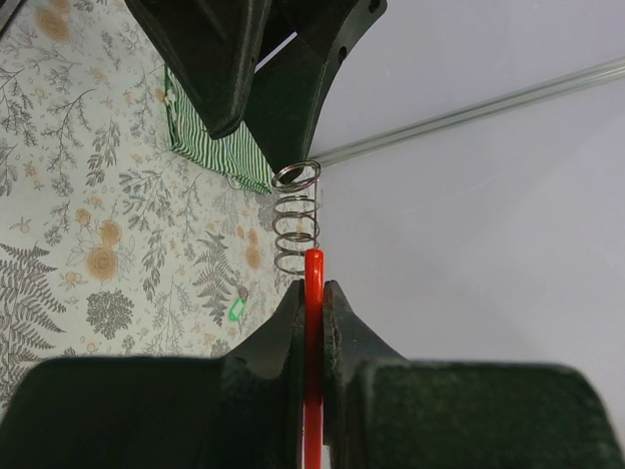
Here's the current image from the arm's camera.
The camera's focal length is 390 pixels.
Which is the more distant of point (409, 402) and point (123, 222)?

point (123, 222)

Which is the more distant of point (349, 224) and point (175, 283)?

point (349, 224)

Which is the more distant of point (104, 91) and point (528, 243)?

point (528, 243)

